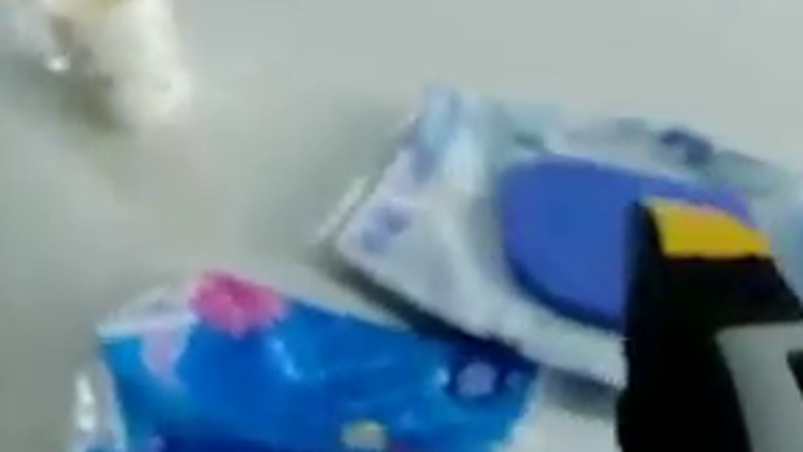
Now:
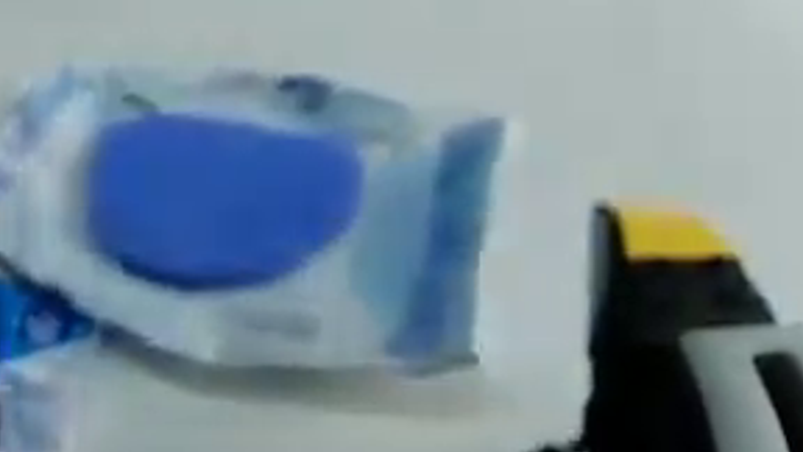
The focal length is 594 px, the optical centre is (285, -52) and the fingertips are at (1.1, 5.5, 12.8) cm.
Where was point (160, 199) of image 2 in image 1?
[576, 241]
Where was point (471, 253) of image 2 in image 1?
out of view
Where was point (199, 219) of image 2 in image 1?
[613, 261]
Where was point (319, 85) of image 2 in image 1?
[698, 141]
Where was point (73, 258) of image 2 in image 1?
[505, 303]
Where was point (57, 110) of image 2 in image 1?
[447, 145]
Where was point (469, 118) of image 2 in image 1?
out of view
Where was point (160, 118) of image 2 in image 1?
[557, 161]
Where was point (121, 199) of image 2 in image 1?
[540, 241]
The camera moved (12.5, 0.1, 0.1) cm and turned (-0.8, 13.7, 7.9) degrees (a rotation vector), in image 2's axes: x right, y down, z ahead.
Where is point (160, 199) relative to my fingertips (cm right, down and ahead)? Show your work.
Match in image 1: (576, 241)
Lens distortion: too large to triangulate
Estimated depth ~ 20.2 cm
Right of the camera ~ -4.6 cm
Down from the camera ~ 9.3 cm
From the fingertips = (right, down, depth) - fingertips = (-4.6, 9.3, 20.2) - (1.1, 5.5, 12.8) = (-5.7, 3.8, 7.4) cm
Between the fingers? no
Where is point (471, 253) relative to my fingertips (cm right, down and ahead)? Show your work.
Match in image 1: out of view, so can't triangulate
Estimated depth ~ 14.8 cm
Right of the camera ~ 5.3 cm
Down from the camera ~ 8.7 cm
From the fingertips = (right, down, depth) - fingertips = (5.3, 8.7, 14.8) - (1.1, 5.5, 12.8) = (4.2, 3.2, 2.0) cm
Between the fingers? no
